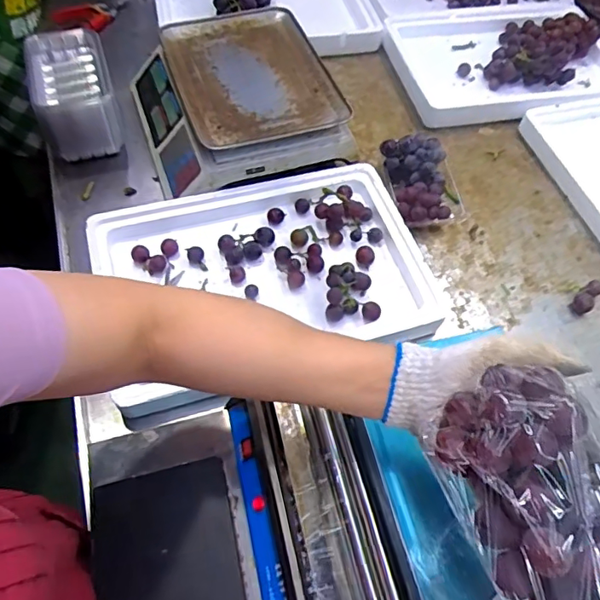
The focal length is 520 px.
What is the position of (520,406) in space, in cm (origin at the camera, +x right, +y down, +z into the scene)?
(12.7, 6.2, 30.2)

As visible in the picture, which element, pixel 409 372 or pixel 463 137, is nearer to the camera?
pixel 409 372

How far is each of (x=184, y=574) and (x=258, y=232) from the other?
0.47m

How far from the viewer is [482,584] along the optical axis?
415 millimetres

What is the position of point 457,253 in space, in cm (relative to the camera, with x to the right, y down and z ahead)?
(24.7, -7.3, 81.9)

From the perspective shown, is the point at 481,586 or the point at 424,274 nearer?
the point at 481,586

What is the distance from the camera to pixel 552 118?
3.218ft

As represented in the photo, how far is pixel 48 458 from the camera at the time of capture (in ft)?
4.57

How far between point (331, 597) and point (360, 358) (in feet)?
0.61

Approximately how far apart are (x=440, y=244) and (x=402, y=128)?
0.997 ft

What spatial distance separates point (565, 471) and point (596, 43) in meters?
1.13

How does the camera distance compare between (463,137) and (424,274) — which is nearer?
(424,274)

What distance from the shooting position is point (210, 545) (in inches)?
18.78

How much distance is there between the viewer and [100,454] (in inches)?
21.04

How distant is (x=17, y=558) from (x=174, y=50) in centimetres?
85.8

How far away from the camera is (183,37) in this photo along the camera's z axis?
3.165 feet

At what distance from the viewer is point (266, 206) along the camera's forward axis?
2.713ft

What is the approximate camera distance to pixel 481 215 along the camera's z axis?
868 millimetres

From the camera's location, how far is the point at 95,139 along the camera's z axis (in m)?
0.87

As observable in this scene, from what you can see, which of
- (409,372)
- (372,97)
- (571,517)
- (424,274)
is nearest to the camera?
(571,517)

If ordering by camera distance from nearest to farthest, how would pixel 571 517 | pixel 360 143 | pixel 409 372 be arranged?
pixel 571 517 < pixel 409 372 < pixel 360 143

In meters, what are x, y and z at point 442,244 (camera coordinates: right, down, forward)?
(0.227, -0.089, 0.826)

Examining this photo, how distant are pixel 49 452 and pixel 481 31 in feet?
4.91
